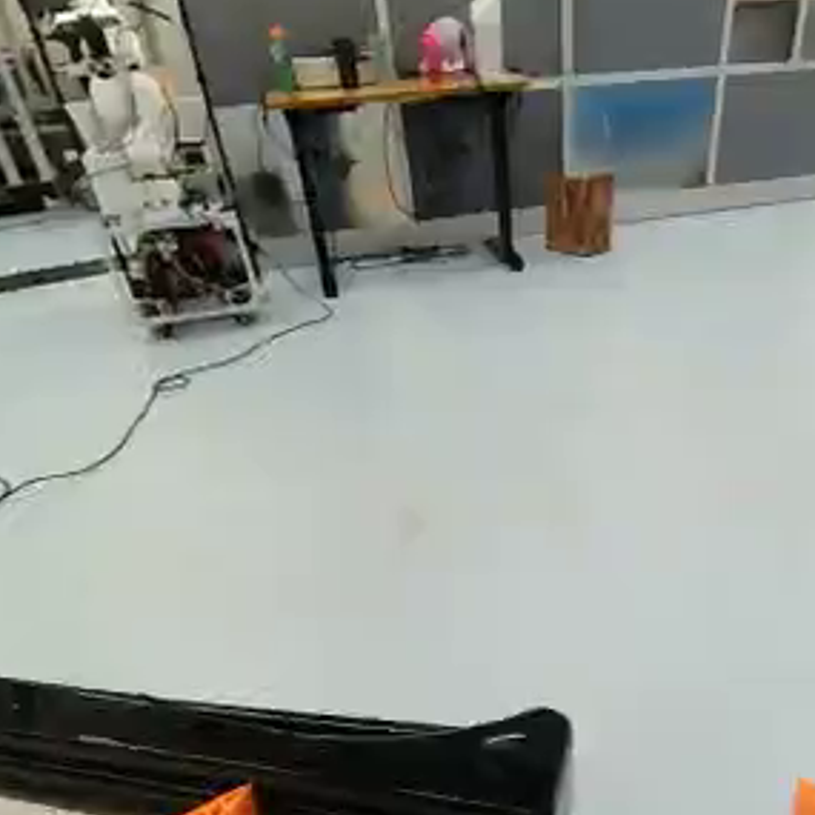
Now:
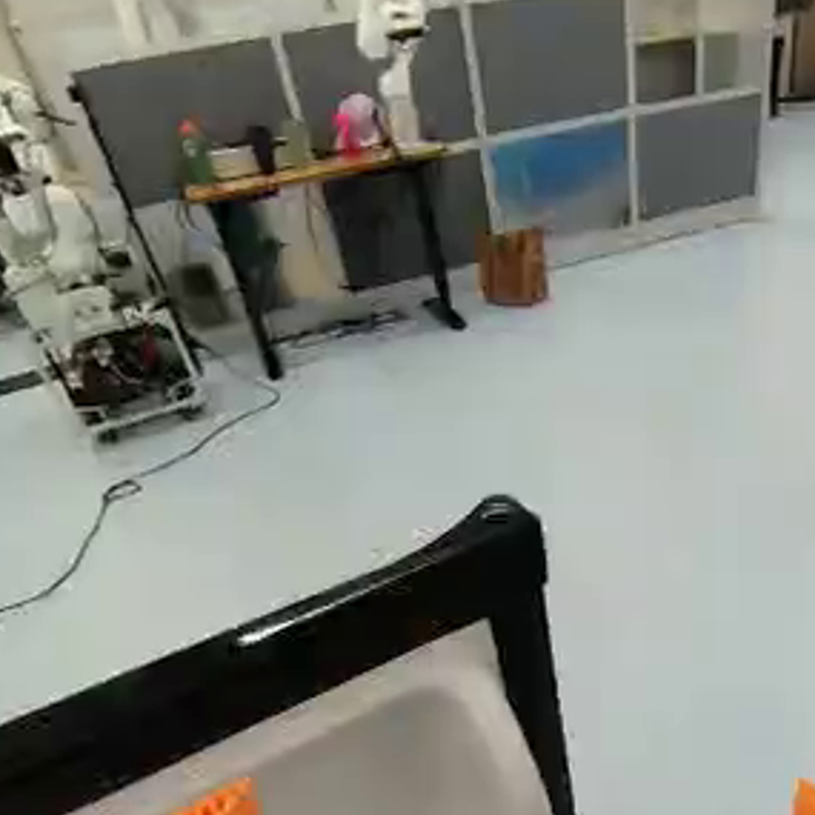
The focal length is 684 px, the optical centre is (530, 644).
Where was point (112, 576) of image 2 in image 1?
[153, 460]
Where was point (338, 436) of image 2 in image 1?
[384, 358]
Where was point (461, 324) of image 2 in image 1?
[520, 266]
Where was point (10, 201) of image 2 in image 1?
[96, 83]
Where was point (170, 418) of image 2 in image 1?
[225, 321]
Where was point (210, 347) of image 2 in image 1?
[271, 256]
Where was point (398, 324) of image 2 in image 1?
[458, 258]
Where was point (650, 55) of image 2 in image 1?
[749, 14]
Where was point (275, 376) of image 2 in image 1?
[332, 293]
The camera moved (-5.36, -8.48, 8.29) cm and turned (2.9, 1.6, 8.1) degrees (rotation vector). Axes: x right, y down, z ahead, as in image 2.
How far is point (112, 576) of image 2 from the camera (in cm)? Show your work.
Same point in image 1: (153, 460)
Lens distortion: small
Without the rotation = (153, 460) rotated by (-2.9, -1.6, -8.1) degrees = (112, 550)
Disparity in y = 550 − 576 = -26 px
Pixels from centre = 550 − 644 = -94 px
Depth = (focal length × move down − pixels from centre × move ahead) / disparity = (684 × (-8.48) − (-94) × 8.29) / (-26) = (-5800.32 − (-779.26)) / (-26) = -5021.06 / (-26) = 193.1 cm
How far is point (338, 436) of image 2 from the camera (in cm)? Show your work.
Same point in image 1: (384, 358)
Lens distortion: small
Without the rotation = (384, 358) rotated by (-2.9, -1.6, -8.1) degrees = (331, 420)
Disparity in y = 420 − 436 = -16 px
Pixels from centre = 420 − 644 = -224 px
Depth = (focal length × move down − pixels from centre × move ahead) / disparity = (684 × (-8.48) − (-224) × 8.29) / (-16) = (-5800.32 − (-1856.96)) / (-16) = -3943.36 / (-16) = 246.5 cm
